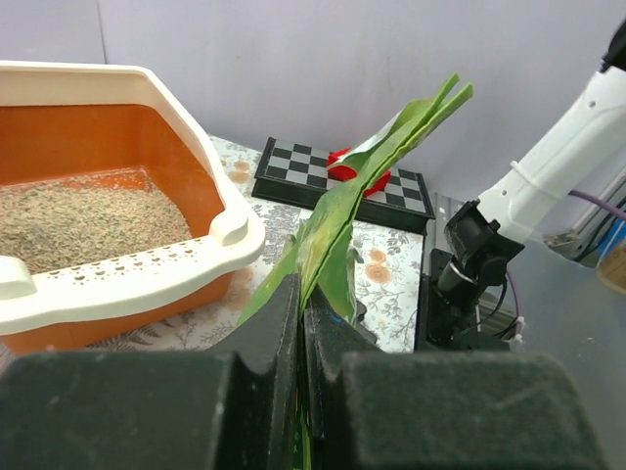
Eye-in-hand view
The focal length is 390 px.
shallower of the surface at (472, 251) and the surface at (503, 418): the surface at (503, 418)
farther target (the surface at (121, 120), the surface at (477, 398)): the surface at (121, 120)
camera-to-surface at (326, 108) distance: 29.3 in
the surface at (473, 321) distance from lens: 21.2 in
